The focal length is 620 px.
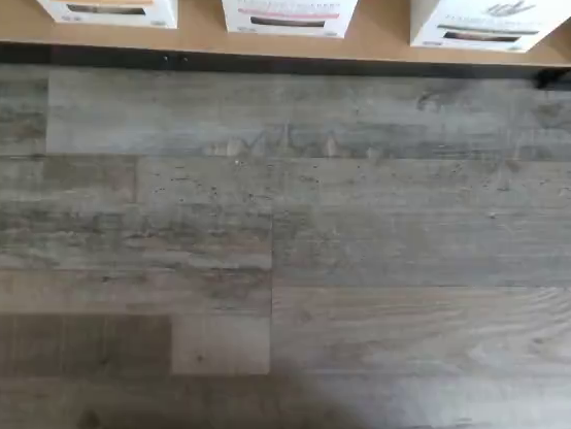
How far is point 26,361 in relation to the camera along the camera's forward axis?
0.668 metres

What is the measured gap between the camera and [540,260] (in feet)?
2.291

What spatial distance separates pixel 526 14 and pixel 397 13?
5.71 inches

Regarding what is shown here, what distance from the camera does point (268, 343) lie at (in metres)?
0.676

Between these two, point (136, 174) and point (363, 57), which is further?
point (136, 174)

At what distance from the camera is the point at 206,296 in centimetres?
67.9

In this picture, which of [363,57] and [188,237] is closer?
[363,57]

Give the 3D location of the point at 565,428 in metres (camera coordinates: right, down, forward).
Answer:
(0.309, 0.236, 0.684)

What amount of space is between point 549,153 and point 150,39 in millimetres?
457

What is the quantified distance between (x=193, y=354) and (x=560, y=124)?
489mm

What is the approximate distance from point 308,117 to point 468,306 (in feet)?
0.910

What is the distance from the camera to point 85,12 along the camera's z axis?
60.0cm

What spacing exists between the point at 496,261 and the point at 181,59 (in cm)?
40.9

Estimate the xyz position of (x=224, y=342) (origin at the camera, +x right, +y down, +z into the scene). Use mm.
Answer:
(-66, 139, 675)

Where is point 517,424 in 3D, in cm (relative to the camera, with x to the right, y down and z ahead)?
(25.5, 23.0, 68.1)

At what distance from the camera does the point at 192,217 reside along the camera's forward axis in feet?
2.252

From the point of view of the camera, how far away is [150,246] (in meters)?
0.683

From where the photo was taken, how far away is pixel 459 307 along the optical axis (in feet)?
2.260

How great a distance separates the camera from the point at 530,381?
68.6 centimetres

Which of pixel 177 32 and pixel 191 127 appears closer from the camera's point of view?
pixel 177 32

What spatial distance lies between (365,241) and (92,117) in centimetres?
33.1
